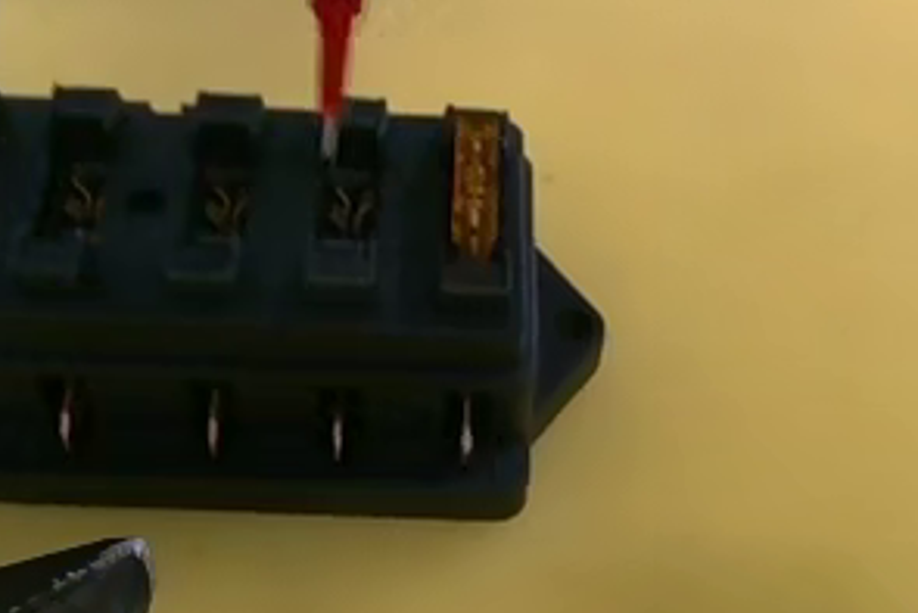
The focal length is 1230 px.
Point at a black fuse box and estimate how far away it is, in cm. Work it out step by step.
Location: (70, 297)
Edges: (156, 506), (173, 115)
Span in pixels = √((173 − 156)² + (506 − 115)²) = 391 px
True span ≈ 4.7 cm
Depth = focal length × true span ÷ span in pixels = 1230 × 4.7 ÷ 391 = 14.8 cm
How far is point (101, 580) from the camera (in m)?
0.090
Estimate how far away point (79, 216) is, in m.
0.144
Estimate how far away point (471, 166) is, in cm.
14.0
